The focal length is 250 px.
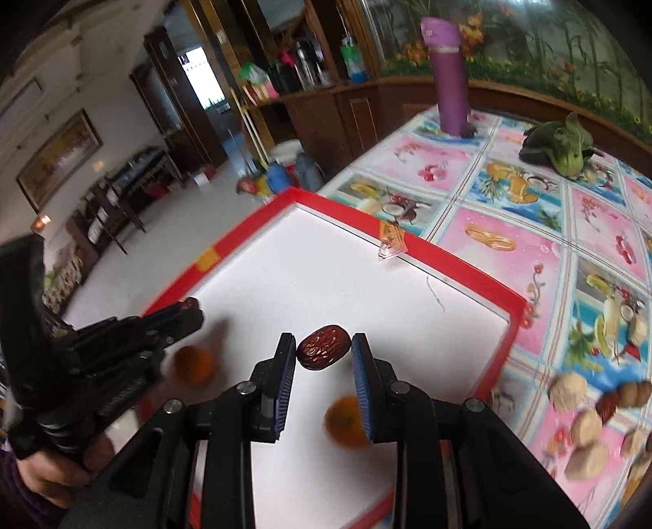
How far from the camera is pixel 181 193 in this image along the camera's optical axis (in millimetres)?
2862

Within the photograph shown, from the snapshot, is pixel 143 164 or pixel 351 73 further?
pixel 143 164

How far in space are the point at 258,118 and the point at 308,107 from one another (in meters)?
0.610

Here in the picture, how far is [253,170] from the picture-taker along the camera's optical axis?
210.0cm

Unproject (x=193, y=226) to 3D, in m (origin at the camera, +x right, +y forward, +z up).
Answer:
(-1.176, 2.038, 0.439)

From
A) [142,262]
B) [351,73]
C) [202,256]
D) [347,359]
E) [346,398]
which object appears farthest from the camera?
[142,262]

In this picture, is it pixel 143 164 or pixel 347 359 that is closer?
pixel 347 359

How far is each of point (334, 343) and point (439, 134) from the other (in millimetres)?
414

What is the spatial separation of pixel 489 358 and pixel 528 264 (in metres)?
0.099

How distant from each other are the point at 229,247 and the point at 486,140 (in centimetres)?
42.4

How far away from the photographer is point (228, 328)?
20.1 cm

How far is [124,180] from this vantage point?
7.628ft

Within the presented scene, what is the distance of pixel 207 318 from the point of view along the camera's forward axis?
21.4 cm

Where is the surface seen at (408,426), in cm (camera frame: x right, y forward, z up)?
(2.4, 5.9, -4.3)

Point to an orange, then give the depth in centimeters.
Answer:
(344, 423), 11.3 centimeters

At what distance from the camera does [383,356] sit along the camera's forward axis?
0.156 metres

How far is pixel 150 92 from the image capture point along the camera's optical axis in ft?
8.512

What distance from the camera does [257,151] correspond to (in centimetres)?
183.9
